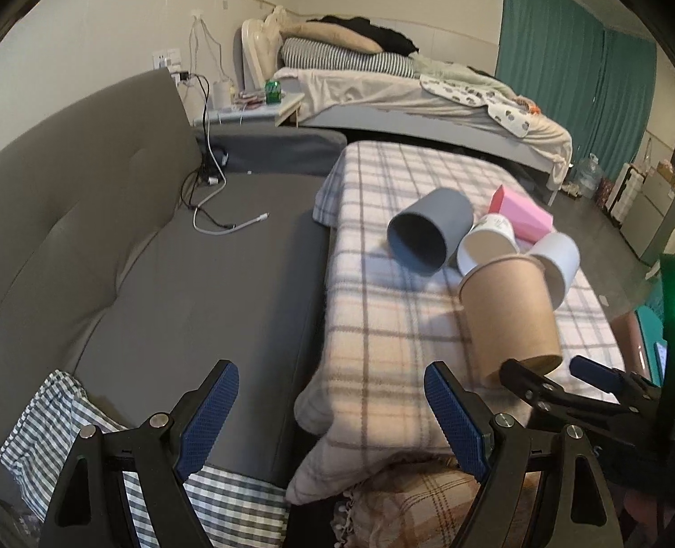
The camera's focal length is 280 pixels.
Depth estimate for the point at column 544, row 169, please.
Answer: 53.9 in
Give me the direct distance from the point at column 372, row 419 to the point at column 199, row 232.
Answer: 25.0 in
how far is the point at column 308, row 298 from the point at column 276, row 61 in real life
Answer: 64.6 in
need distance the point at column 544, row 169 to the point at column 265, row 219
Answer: 71.5 in
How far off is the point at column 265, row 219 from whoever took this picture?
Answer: 26.9 in
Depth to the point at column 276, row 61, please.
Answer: 52.3 in
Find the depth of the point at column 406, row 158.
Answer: 20.6 in
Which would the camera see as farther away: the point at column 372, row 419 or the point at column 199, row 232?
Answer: the point at column 199, row 232
